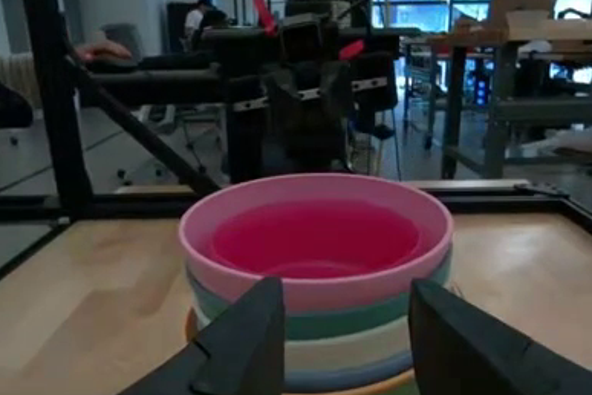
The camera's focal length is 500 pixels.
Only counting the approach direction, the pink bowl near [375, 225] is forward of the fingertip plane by 8.5 inches.
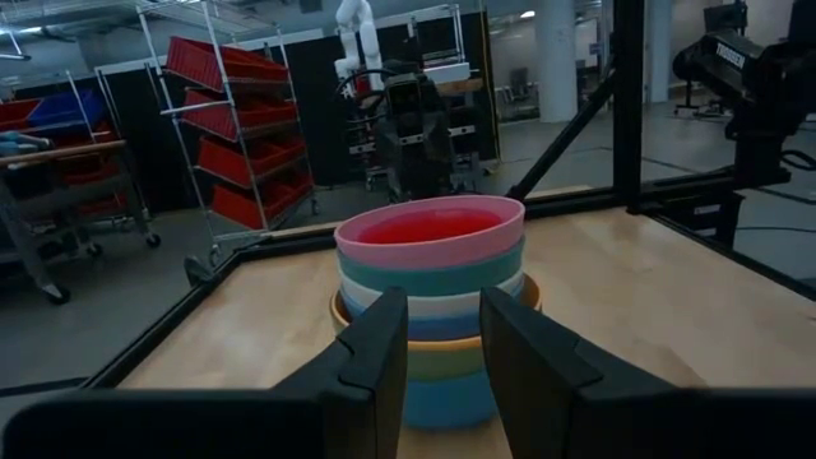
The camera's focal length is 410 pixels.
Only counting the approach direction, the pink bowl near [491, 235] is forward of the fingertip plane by 5.5 inches.
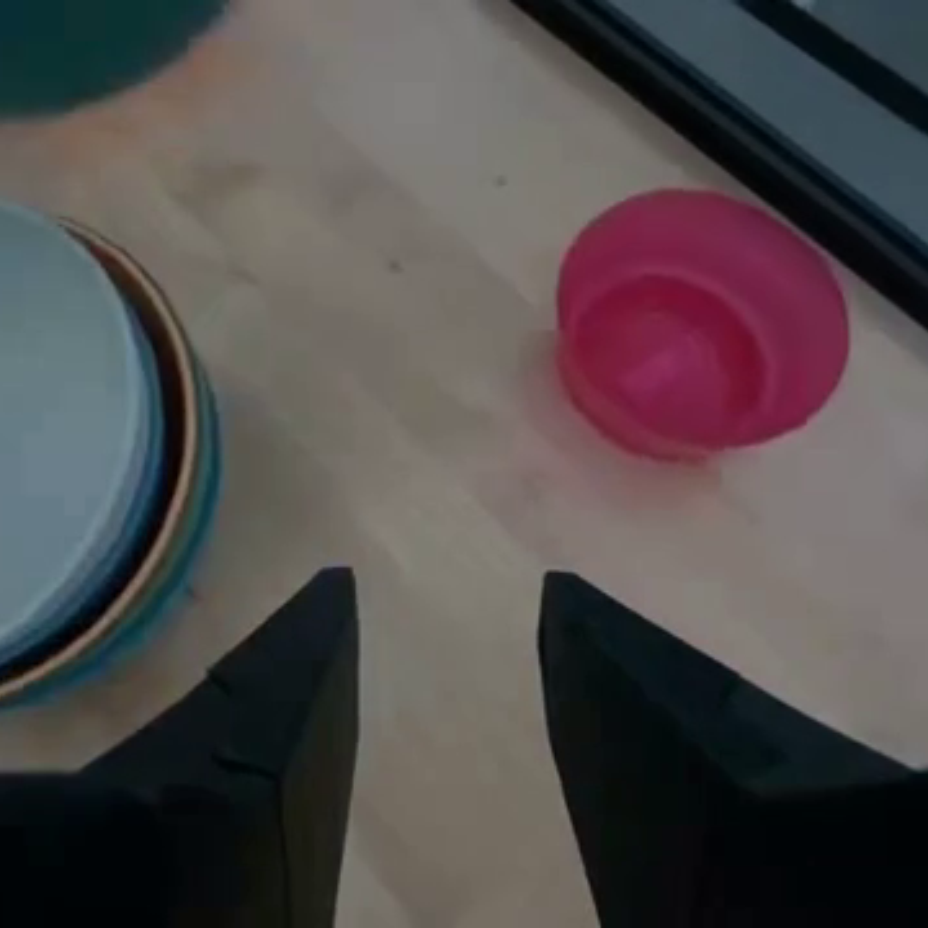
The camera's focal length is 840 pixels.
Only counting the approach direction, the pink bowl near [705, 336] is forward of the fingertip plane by 11.2 inches.
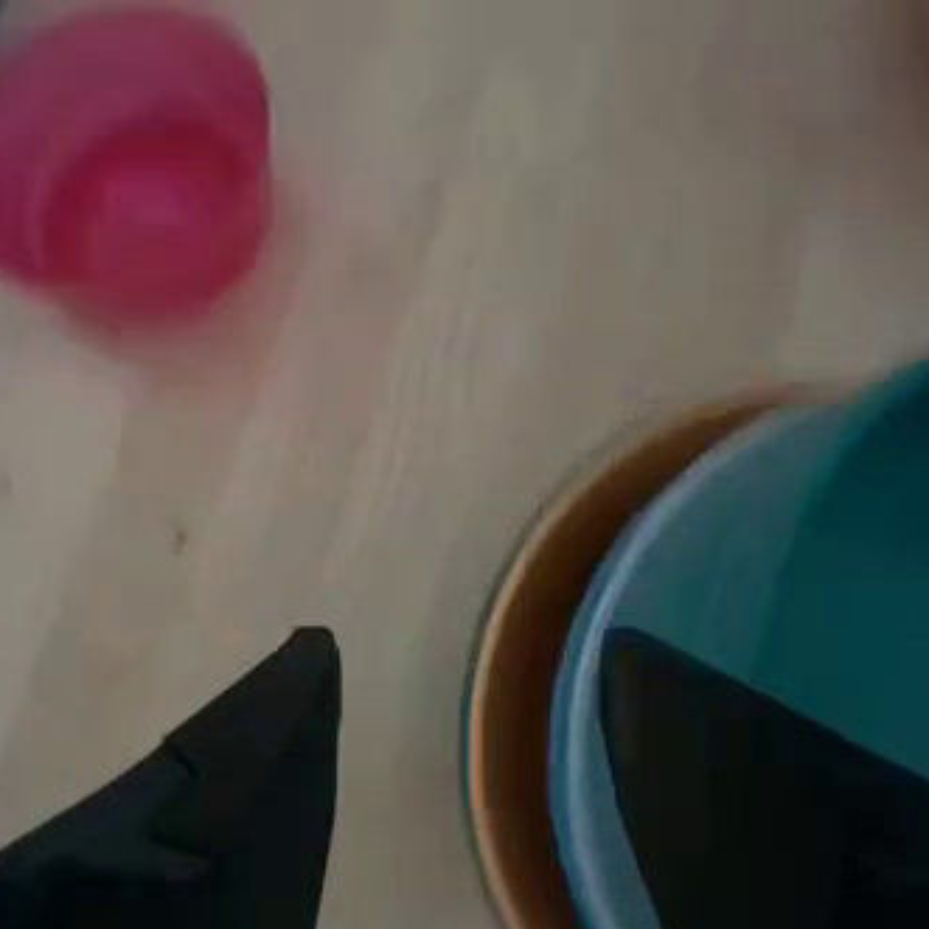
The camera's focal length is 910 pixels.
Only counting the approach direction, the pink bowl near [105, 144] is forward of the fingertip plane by 11.1 inches.
